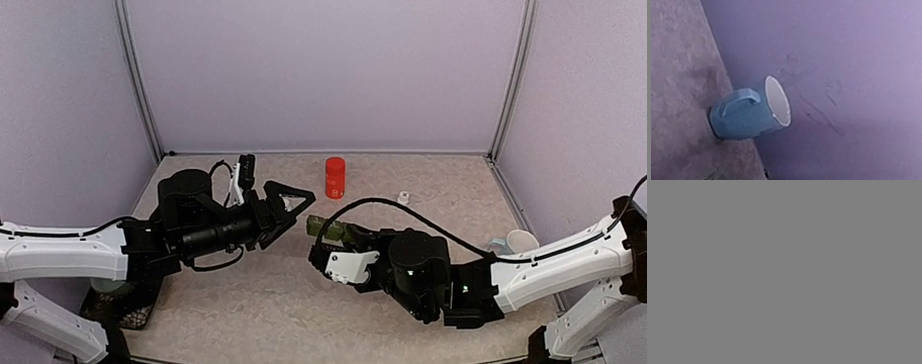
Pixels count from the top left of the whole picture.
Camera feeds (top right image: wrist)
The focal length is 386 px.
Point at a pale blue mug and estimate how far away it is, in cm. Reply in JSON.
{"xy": [750, 113], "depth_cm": 55.7}
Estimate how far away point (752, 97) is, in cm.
54.4
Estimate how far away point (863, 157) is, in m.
0.709
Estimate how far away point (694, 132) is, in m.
0.554
